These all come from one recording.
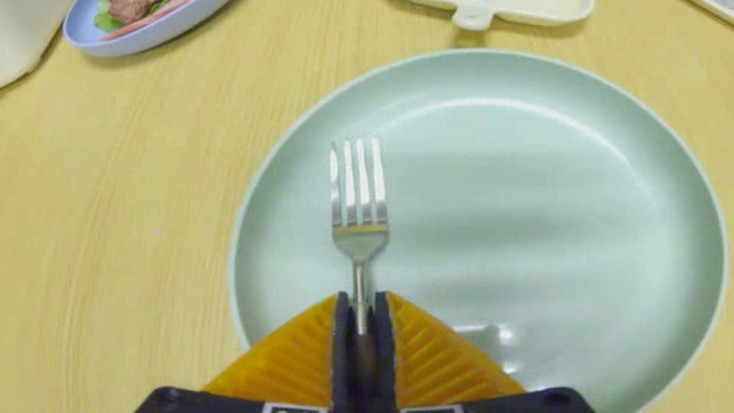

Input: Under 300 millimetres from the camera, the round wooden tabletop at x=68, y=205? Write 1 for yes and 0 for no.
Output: 1
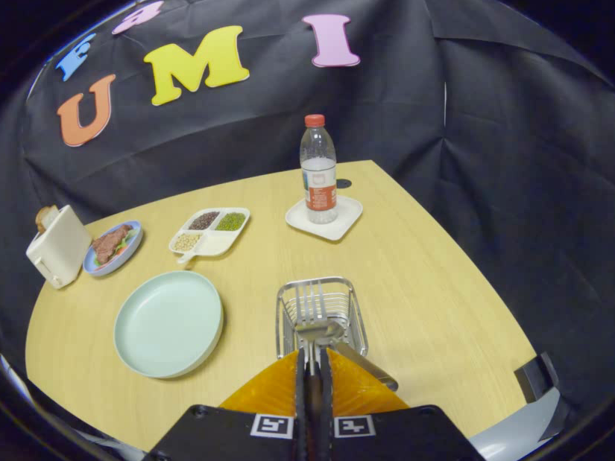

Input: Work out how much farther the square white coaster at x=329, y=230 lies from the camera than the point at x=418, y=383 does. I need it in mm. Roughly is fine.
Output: 256
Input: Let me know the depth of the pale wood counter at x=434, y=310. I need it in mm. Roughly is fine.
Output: 270
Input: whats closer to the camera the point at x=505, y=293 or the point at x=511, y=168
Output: point at x=511, y=168
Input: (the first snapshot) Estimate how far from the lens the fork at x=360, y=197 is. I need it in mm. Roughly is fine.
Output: 181
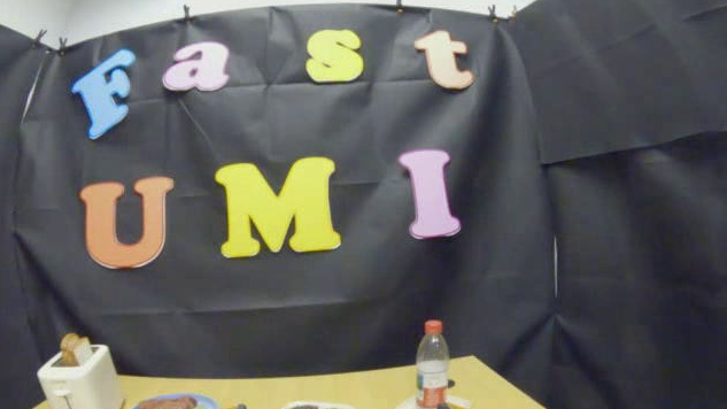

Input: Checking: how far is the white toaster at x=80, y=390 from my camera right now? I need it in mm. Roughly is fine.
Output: 449
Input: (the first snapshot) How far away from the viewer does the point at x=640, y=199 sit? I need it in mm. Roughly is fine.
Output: 161
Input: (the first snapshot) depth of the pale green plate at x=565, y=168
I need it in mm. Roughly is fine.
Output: 177
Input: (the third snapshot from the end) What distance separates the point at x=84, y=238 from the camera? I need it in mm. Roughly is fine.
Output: 192
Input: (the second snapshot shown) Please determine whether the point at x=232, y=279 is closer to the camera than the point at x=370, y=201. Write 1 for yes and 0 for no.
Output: 1
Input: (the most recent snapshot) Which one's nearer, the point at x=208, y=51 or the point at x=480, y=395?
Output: point at x=480, y=395
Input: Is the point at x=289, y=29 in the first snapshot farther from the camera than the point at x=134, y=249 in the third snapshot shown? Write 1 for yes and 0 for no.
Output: 0
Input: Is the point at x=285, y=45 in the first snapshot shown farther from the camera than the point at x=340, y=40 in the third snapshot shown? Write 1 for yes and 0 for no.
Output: 0
